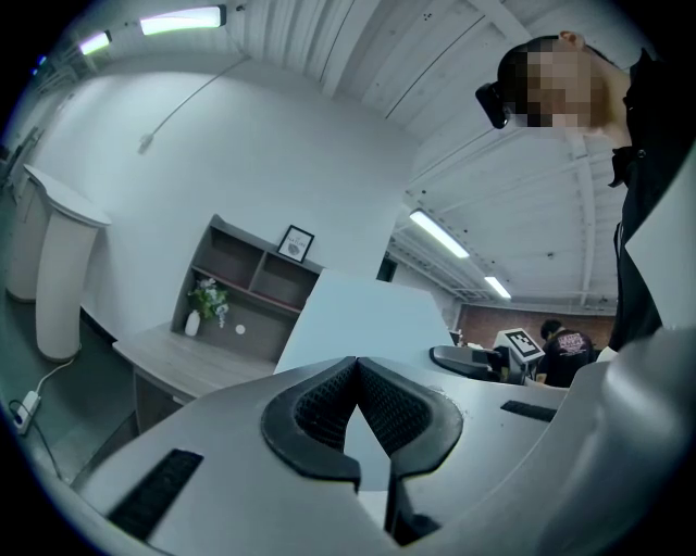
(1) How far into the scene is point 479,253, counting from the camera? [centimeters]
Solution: 273.9 centimeters
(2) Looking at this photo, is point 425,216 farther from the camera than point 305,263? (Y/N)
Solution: Y
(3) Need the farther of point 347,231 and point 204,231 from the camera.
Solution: Point 347,231
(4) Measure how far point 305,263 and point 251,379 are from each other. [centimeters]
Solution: 64.7 centimeters
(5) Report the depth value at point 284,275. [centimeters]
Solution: 87.2 centimeters
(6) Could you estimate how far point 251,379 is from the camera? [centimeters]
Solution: 58.1 centimeters
